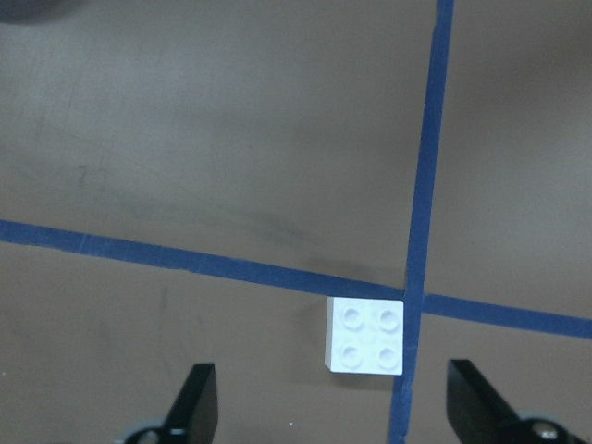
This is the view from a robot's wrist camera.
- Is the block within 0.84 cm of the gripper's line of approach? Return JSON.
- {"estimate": false}
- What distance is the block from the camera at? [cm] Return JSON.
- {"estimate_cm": 19.0}
